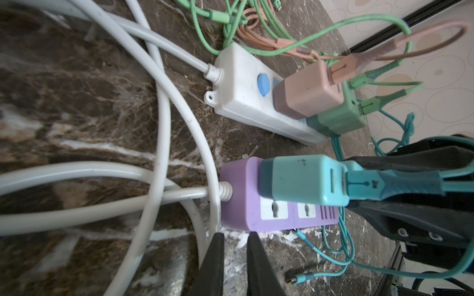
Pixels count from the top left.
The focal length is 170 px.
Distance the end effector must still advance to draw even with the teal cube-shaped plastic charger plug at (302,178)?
1.7 centimetres
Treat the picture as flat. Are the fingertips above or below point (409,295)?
above
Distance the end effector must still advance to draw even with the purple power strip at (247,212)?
1.6 centimetres
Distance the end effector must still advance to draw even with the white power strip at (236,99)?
6.7 centimetres
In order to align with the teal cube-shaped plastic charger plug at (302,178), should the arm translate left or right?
right
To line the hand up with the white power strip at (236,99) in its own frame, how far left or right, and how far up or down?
right by 0.3 centimetres, up by 6.2 centimetres
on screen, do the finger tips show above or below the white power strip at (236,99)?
below
